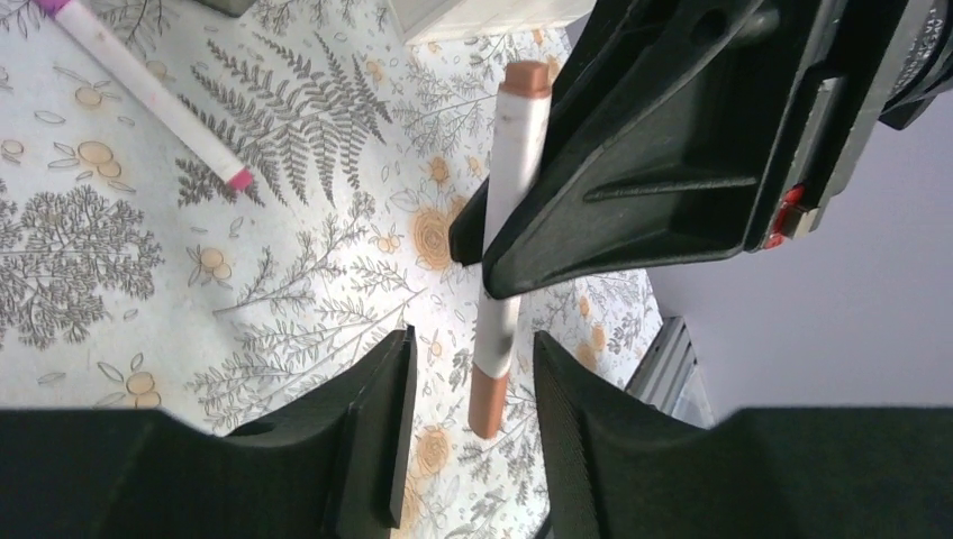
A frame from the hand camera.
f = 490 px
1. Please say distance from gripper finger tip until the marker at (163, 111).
Approx. 177 mm.
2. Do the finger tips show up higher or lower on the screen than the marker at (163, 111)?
Lower.
